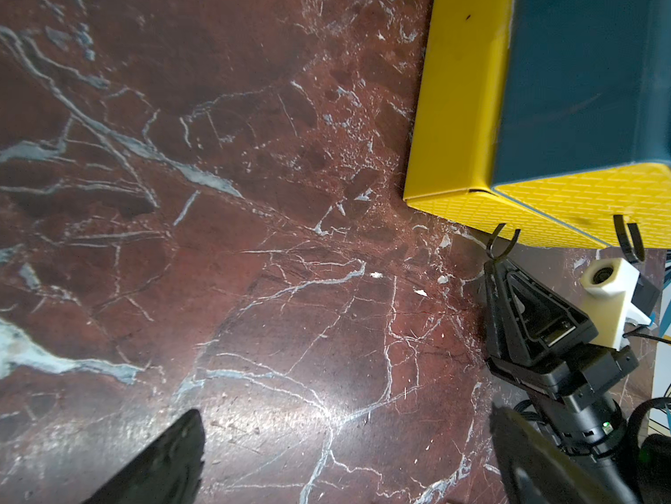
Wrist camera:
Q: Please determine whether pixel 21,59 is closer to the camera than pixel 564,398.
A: yes
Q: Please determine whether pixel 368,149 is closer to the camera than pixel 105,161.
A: no
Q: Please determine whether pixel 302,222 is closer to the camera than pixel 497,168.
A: no
